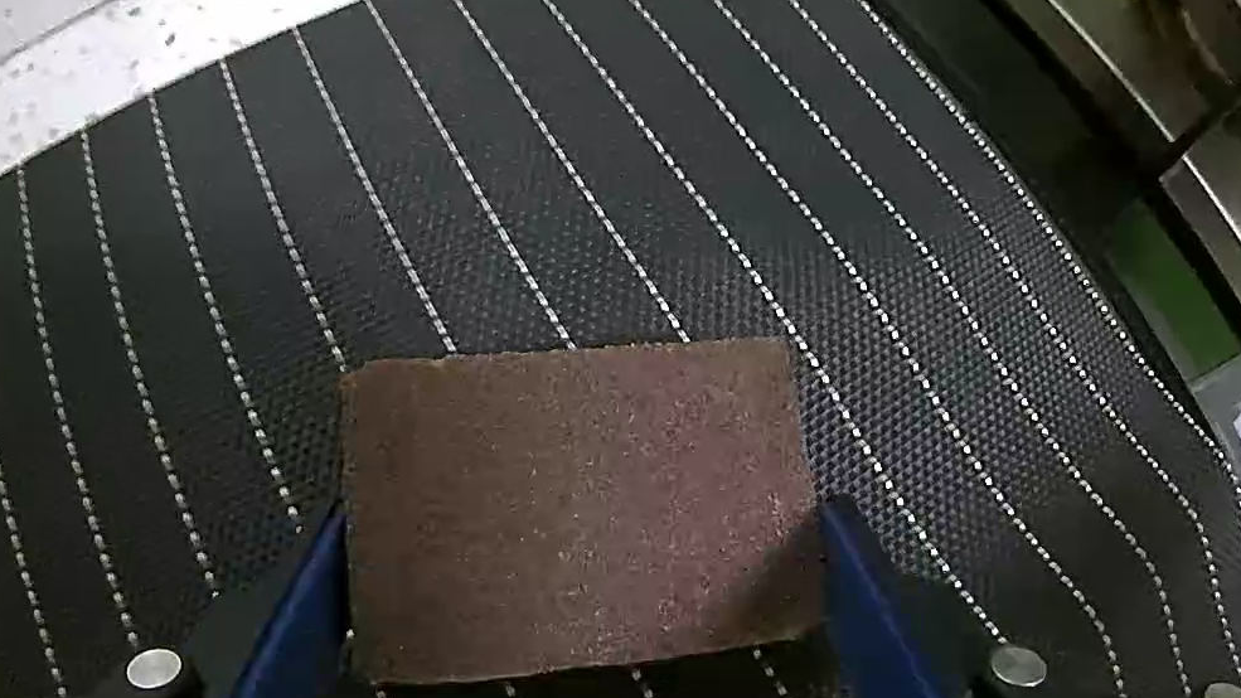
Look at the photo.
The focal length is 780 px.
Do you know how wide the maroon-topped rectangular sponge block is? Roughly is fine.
5cm

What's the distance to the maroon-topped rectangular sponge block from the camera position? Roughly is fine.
11cm

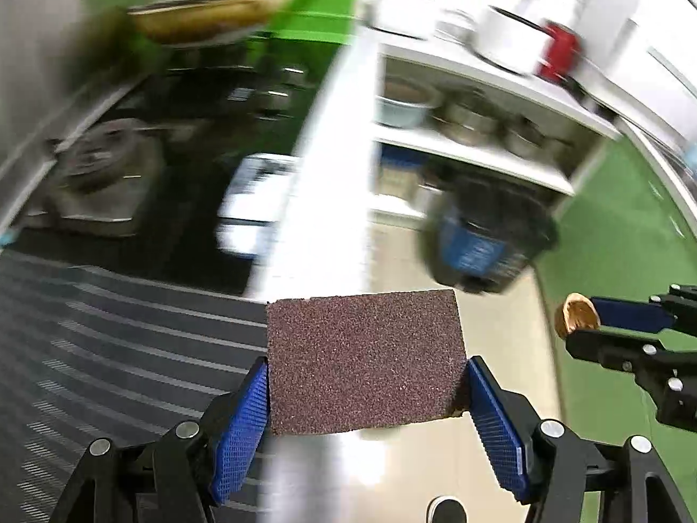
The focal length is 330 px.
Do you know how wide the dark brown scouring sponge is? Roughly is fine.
5cm

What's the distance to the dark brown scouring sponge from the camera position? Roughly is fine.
11cm

